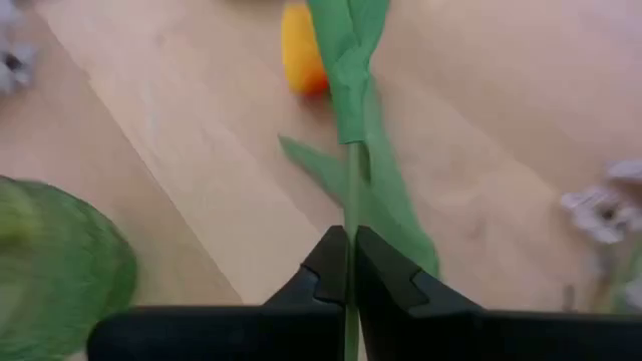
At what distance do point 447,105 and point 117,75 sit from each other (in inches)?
7.74

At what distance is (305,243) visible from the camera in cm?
15.0

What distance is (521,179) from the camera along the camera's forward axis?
14.9 cm

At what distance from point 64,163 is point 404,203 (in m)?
0.19

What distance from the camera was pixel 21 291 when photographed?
0.10 meters

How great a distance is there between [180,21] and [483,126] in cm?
19.6

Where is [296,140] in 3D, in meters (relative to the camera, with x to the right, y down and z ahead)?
(-0.014, -0.021, 0.169)

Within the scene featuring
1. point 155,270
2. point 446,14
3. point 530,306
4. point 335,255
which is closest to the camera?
point 335,255

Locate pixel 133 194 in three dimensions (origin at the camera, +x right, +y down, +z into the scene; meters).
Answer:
(-0.099, 0.006, 0.169)

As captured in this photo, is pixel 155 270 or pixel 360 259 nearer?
pixel 360 259

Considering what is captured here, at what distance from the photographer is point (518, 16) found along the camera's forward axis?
0.593 ft

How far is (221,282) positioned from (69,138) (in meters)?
0.13

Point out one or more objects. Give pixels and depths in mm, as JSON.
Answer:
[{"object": "orange tulip", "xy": [300, 50], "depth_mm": 151}]

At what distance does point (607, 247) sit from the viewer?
0.437 ft

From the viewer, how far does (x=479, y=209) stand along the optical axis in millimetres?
147

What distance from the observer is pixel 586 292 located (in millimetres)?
130

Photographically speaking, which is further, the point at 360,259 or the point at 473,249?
the point at 473,249

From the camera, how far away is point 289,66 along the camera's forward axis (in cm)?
15.7
